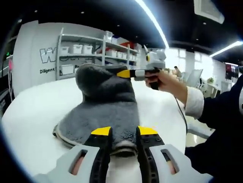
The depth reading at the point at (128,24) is 2.47 m.
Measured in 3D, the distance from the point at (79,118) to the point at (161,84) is 0.28 m.
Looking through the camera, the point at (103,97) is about 0.26 m away.
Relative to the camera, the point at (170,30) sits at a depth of 2.40 m.
